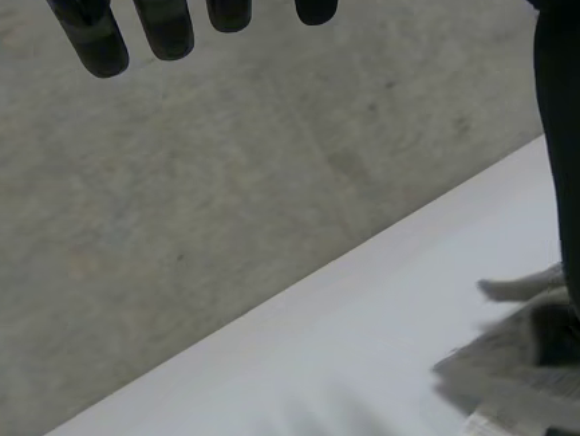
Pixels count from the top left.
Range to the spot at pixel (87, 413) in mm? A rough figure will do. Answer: The distance between the camera and the spot at pixel (87, 413) comes out to 595 millimetres.
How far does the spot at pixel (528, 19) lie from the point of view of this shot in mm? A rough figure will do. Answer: From the viewpoint of this photo, the spot at pixel (528, 19) is 748 millimetres away.
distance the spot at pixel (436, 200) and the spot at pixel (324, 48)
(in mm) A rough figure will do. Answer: From the spot at pixel (436, 200) to the spot at pixel (324, 48) it is 250 millimetres.
